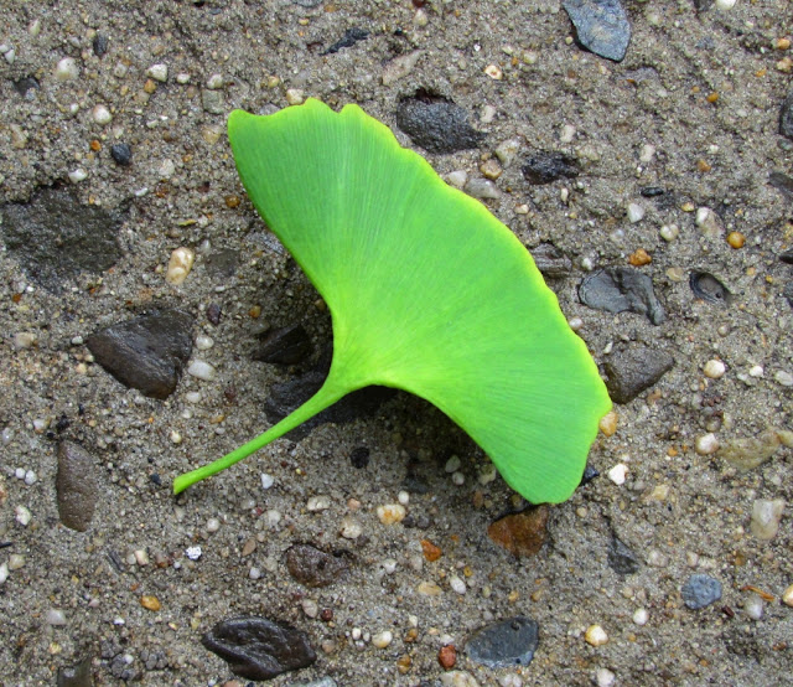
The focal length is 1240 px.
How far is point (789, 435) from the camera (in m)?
0.179
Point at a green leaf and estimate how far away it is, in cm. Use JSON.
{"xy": [419, 294], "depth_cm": 16.4}
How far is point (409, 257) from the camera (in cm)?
16.5
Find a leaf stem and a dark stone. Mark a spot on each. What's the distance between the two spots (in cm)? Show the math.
Leaf stem: at (268, 437), depth ≈ 17.0 cm
Dark stone: at (259, 646), depth ≈ 17.5 cm
Difference across the image ≈ 3.0 cm
Depth difference = 17.5 − 17.0 = 0.5 cm
Straight-line distance = √(difference across the image² + depth difference²) = √(3.0² + 0.5²) = 3.0 cm
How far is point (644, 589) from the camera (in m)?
0.177
